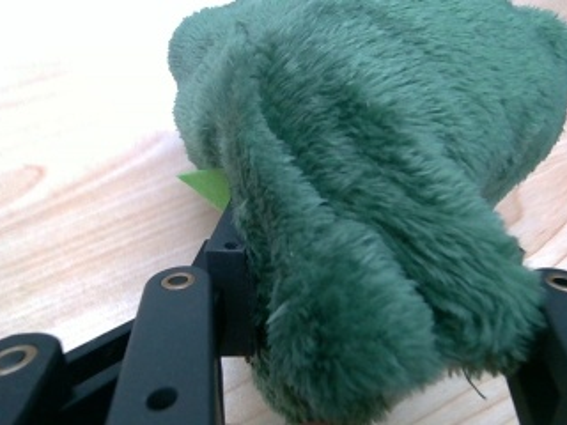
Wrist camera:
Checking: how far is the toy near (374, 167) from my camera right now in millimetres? 66 millimeters
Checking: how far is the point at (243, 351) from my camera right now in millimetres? 82 millimeters
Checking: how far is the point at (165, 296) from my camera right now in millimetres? 71 millimeters
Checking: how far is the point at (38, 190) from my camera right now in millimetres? 148 millimeters
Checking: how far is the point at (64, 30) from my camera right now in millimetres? 195 millimeters
